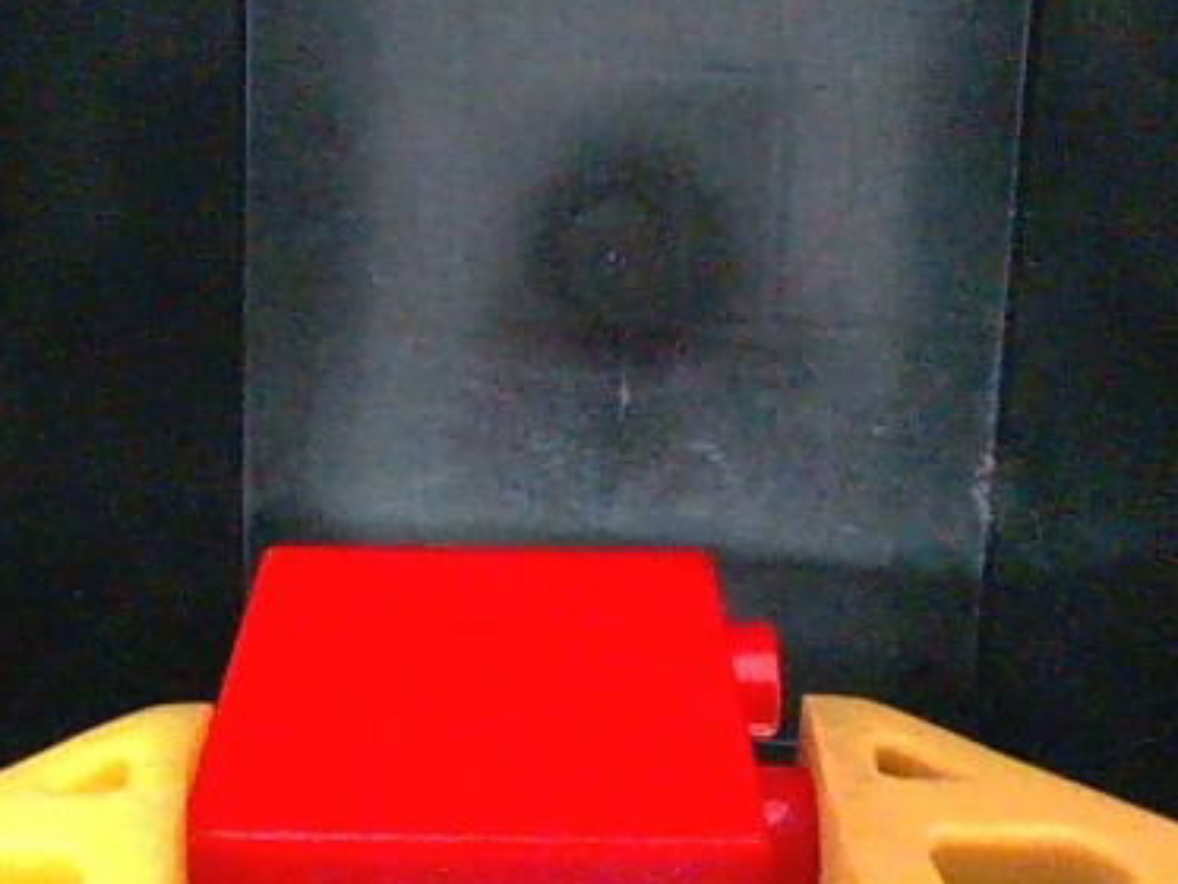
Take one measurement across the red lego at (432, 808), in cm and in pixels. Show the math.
True size ≈ 3.5 cm
Opposite edges: (191, 808), (769, 808)
Size in pixels = 769 - 191 = 578 px
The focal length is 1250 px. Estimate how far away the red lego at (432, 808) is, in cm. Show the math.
Distance from the camera = focal length * true size / size in pixels = 1250 * 3.5 / 578 = 7.6 cm
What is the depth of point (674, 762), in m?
0.08
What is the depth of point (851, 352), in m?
0.15
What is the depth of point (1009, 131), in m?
0.15
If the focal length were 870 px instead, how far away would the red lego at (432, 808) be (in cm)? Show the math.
Distance from the camera = focal length * true size / size in pixels = 870 * 3.5 / 578 = 5.3 cm
